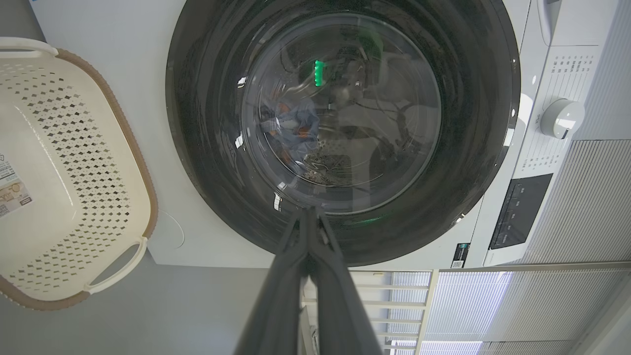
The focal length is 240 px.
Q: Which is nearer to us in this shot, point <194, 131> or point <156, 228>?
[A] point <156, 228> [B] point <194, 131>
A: [B] point <194, 131>
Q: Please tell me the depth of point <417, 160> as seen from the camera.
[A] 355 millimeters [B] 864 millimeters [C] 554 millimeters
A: [A] 355 millimeters
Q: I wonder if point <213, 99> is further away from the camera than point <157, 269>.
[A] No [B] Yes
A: [A] No
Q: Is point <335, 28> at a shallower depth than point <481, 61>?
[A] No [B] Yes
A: [A] No
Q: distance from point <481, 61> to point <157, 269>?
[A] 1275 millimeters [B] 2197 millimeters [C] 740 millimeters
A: [C] 740 millimeters
